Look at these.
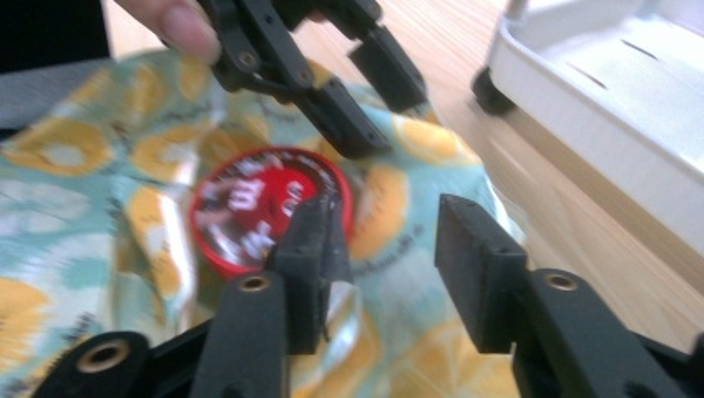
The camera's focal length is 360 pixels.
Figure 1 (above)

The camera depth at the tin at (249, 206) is 14.0 cm.
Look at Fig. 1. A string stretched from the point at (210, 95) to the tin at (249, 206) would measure 10.0 cm.
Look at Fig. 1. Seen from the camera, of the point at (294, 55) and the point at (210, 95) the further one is the point at (210, 95).
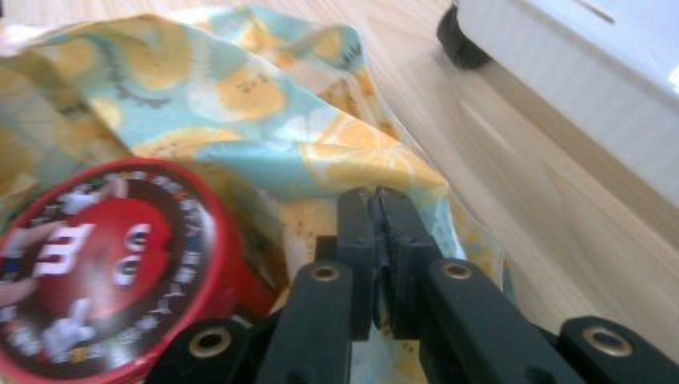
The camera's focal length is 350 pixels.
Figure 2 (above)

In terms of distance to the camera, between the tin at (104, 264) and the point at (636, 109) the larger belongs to the point at (636, 109).
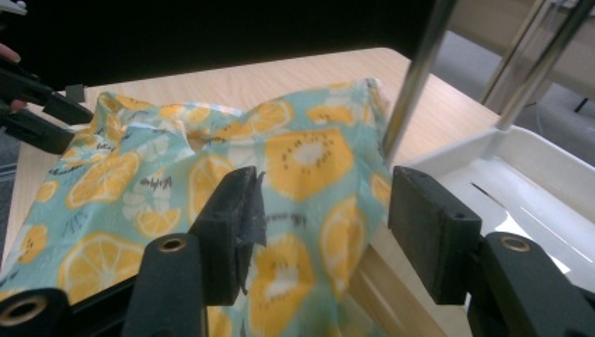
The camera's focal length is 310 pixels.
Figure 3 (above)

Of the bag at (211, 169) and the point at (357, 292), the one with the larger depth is the point at (357, 292).
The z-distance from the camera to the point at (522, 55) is 136.2 cm.
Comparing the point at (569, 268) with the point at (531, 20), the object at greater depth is the point at (531, 20).
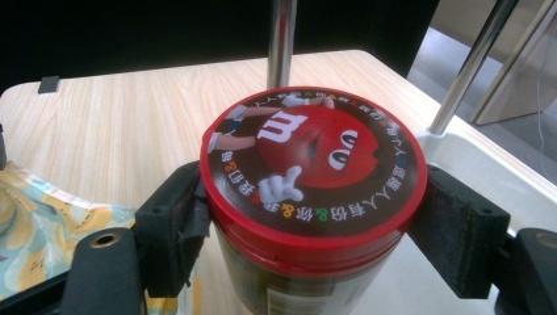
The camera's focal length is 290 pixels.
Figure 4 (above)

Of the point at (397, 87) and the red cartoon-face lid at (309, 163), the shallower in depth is the red cartoon-face lid at (309, 163).
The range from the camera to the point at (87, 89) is 40.2 cm.
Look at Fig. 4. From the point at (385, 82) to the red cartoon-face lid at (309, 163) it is 45.1 cm.
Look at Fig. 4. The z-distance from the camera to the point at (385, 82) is 47.5 cm.
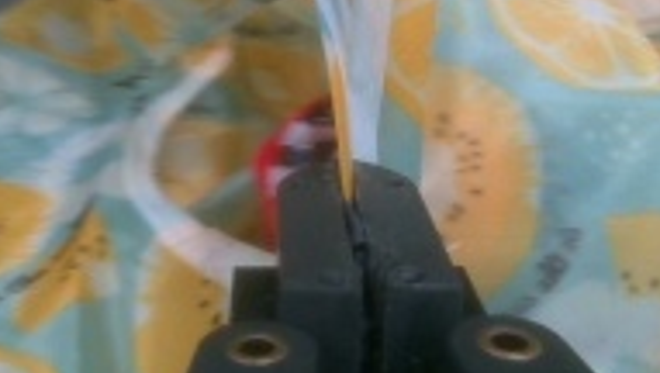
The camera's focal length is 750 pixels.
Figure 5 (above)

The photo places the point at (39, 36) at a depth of 22.9 cm.
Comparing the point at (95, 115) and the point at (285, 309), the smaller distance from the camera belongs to the point at (285, 309).
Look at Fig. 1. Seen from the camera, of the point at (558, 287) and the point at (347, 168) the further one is the point at (347, 168).
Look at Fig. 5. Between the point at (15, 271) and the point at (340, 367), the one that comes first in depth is the point at (340, 367).
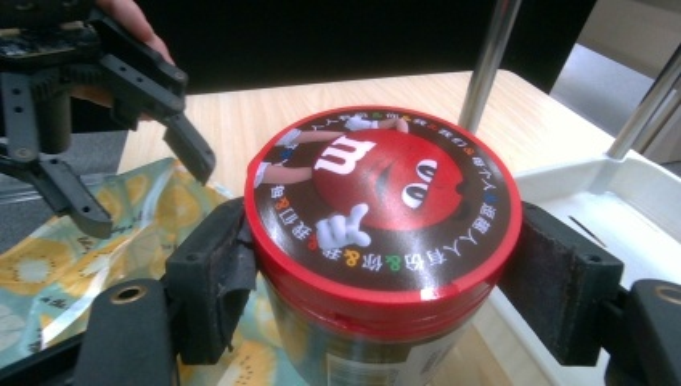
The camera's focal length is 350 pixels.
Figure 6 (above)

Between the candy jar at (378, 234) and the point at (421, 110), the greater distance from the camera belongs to the point at (421, 110).
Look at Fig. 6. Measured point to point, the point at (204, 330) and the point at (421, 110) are 46.0 cm apart.
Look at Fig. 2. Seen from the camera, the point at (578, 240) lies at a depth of 16.5 cm.
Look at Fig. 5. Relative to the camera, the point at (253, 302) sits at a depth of 8.4 cm.
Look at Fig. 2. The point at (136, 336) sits 8.1 cm from the camera.
